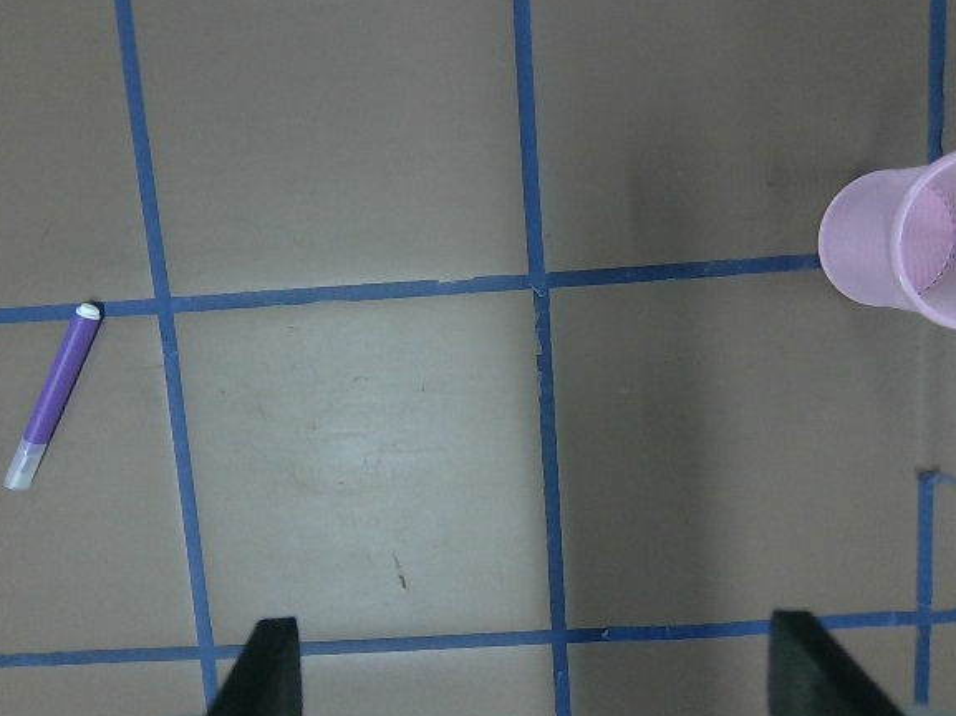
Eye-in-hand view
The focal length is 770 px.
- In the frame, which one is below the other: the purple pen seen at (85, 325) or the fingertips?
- the fingertips
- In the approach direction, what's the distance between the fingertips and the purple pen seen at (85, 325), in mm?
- 327mm
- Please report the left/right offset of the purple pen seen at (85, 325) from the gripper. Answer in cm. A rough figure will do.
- 26cm to the left
